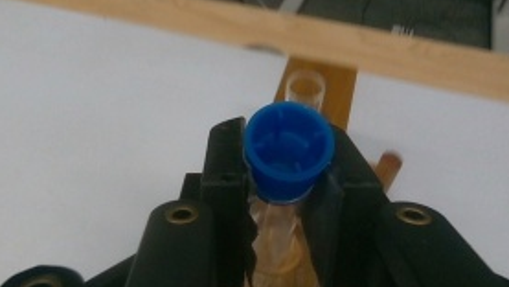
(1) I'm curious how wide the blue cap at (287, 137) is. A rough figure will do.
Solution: 2 cm
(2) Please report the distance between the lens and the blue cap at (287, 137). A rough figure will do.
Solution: 9 cm
